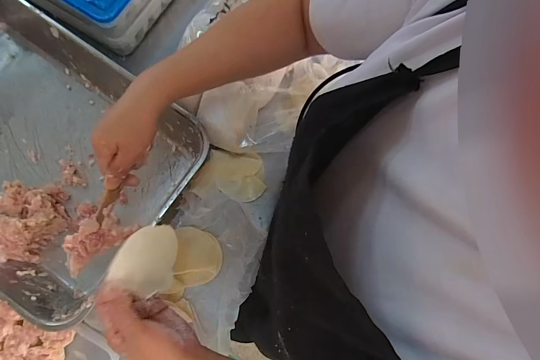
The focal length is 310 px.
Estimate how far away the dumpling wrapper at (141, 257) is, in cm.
32.2
